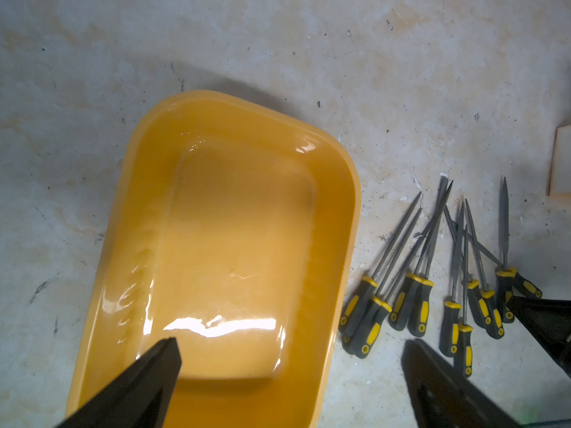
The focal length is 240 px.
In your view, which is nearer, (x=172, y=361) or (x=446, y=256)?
(x=172, y=361)

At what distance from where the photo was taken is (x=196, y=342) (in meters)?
0.222

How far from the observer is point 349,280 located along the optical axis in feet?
0.852

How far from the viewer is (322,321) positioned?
0.202 meters

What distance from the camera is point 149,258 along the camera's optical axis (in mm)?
213

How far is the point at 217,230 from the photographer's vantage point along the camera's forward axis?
22.8 cm

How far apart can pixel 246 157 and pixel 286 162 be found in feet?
0.129

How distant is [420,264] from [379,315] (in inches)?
3.16

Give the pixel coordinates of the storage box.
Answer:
[349, 207]

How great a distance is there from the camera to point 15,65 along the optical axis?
0.198 m

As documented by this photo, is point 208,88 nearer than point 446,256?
Yes

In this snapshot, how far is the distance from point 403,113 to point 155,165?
0.262m

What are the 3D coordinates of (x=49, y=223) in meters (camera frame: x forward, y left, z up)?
(0.202, 0.189, -0.007)

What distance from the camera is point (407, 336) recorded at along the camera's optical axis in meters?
0.277

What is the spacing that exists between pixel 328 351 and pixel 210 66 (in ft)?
0.841

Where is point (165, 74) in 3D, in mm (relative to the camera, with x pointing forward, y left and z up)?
(220, 107, 117)

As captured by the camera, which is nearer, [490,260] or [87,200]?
[87,200]

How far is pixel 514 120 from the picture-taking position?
12.21 inches
